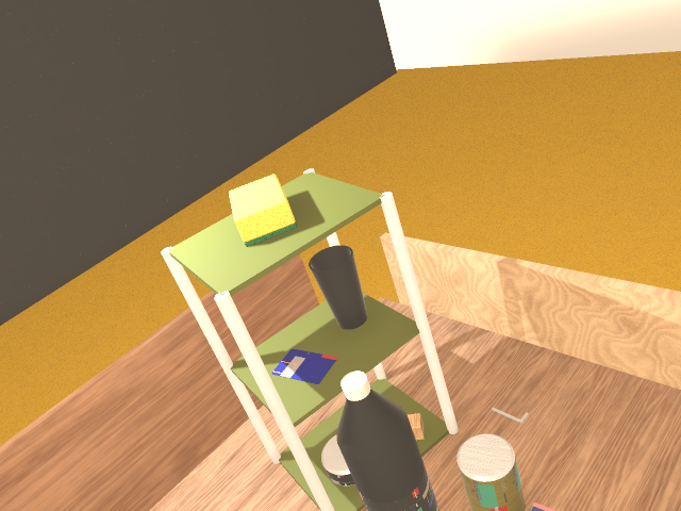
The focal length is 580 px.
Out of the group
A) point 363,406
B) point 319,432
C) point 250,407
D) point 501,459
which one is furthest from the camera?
point 319,432

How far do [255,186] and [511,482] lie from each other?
50.2 centimetres

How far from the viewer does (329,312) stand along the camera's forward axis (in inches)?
36.26

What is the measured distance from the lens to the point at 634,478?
77.7cm

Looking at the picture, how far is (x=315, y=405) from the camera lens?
755mm

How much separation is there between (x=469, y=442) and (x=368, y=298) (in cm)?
26.7

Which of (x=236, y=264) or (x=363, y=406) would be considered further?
(x=236, y=264)

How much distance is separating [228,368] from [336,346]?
0.562 ft

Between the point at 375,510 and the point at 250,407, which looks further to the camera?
the point at 250,407

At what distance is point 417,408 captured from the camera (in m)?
0.984

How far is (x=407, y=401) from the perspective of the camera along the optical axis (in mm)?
1004

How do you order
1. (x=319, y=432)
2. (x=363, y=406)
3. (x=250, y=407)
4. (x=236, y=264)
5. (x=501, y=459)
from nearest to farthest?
(x=363, y=406), (x=236, y=264), (x=501, y=459), (x=250, y=407), (x=319, y=432)

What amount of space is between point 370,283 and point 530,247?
794 mm

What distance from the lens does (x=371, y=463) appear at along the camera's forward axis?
2.107ft

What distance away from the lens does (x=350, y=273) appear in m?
0.818

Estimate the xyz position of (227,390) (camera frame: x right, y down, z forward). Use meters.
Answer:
(-0.272, 0.323, 1.388)

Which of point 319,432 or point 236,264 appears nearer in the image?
point 236,264

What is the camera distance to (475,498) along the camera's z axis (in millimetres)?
752

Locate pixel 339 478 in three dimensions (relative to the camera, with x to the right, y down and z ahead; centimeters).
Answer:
(-0.1, 34.0, 88.3)

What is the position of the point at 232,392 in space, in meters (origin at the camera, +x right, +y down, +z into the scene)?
(-0.262, 0.331, 1.400)

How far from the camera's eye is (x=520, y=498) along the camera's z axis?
760 mm

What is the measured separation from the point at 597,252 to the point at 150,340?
6.816ft

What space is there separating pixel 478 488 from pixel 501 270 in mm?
455
